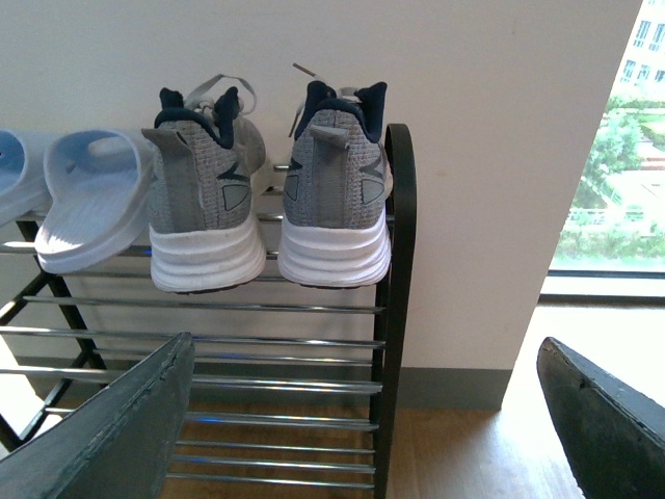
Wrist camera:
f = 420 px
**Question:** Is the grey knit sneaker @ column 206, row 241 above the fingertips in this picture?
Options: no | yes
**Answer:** yes

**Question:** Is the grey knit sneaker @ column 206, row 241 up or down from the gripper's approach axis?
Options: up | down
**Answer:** down

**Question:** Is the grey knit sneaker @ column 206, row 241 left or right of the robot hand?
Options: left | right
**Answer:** left

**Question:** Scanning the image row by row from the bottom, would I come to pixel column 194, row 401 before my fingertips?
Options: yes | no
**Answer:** yes

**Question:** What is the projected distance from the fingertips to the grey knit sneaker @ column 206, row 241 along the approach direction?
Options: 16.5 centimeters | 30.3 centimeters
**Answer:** 16.5 centimeters

